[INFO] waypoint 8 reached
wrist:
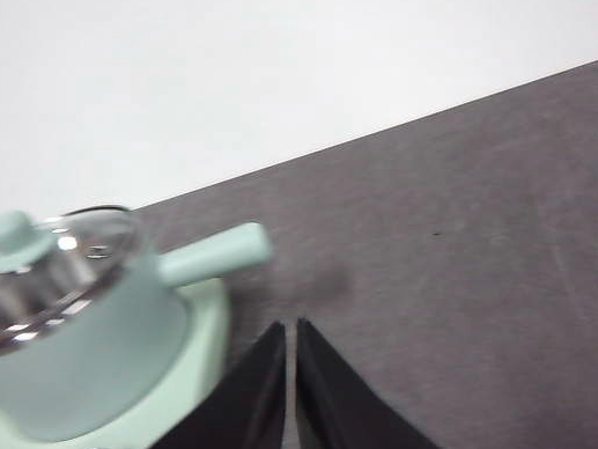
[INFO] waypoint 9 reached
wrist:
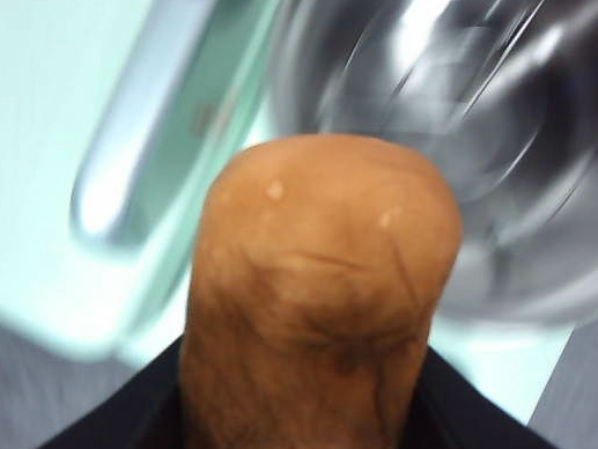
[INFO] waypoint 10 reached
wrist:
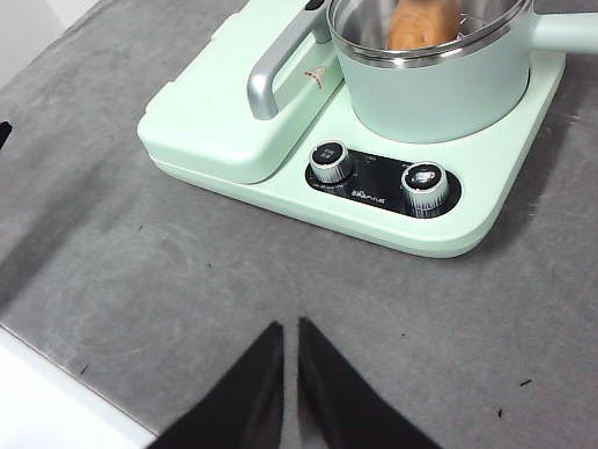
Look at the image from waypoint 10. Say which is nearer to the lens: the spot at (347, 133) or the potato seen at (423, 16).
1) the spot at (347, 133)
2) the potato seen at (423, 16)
2

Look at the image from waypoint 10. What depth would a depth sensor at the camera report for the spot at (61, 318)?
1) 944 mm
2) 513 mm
2

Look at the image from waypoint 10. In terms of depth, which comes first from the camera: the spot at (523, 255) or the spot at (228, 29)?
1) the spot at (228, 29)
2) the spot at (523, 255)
2

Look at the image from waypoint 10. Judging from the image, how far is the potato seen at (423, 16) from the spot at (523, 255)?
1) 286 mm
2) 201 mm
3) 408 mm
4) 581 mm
2

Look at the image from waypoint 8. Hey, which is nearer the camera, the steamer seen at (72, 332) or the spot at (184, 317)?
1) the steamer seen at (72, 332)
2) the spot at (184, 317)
1

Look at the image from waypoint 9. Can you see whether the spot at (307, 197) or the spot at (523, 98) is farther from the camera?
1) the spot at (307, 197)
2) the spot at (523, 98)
2

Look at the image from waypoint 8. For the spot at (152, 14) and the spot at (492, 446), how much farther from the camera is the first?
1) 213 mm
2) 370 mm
2

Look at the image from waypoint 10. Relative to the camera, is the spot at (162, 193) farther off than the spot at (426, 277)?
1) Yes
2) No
1

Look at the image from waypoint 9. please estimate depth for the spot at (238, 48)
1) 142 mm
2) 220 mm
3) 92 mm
2

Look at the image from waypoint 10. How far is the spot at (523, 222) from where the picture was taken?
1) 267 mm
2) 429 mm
2

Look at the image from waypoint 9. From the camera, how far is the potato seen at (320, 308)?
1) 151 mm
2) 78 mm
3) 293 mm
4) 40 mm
2

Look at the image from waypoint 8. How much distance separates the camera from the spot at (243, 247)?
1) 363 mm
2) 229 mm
1

